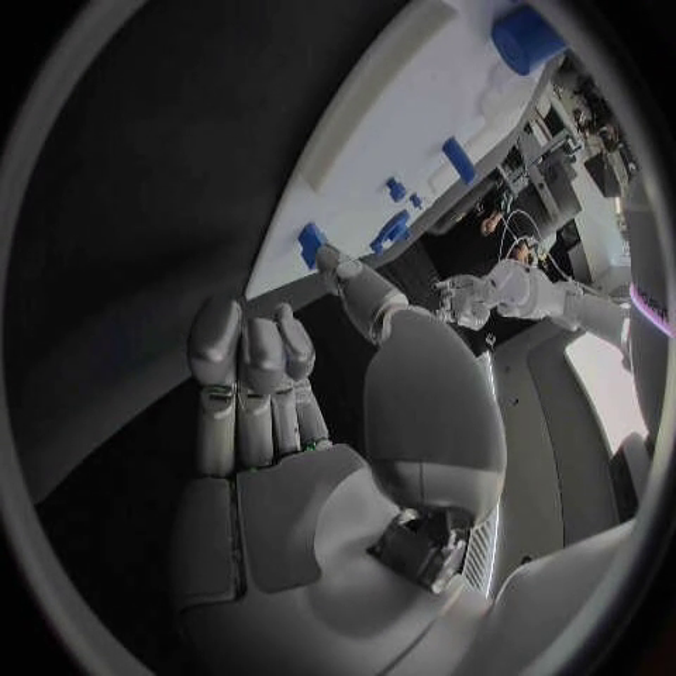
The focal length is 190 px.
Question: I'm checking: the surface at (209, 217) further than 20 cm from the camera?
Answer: no

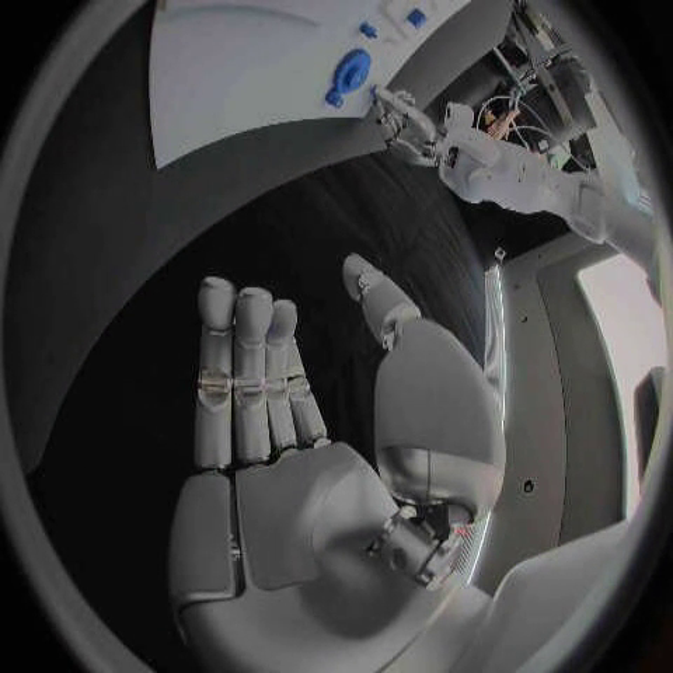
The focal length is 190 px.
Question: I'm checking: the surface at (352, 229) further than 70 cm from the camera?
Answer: yes

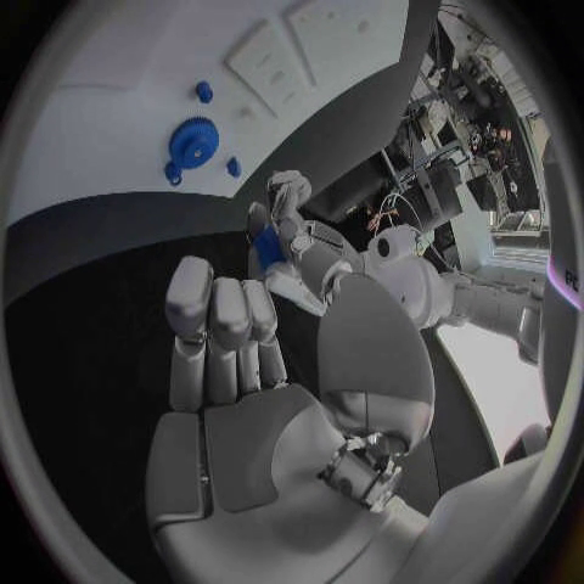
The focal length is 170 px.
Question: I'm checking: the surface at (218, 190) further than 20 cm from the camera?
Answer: yes

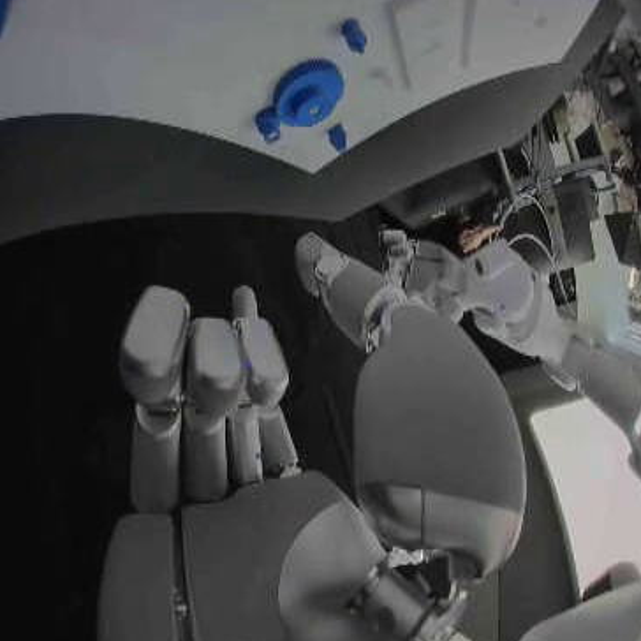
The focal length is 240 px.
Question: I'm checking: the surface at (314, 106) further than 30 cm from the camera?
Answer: no

